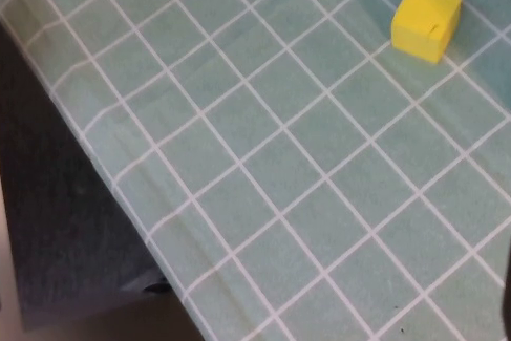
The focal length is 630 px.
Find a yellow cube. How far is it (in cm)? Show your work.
Location: (425, 20)
Opposite edges: (397, 10), (453, 32)
Apparent size = √((453 − 397)² + (32 − 10)²) = 60 px
Real size ≈ 4.3 cm
Distance = focal length × real size ÷ apparent size = 630 × 4.3 ÷ 60 = 45.1 cm
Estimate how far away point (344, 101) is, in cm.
46.9
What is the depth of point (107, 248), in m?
1.27
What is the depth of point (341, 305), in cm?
41.8
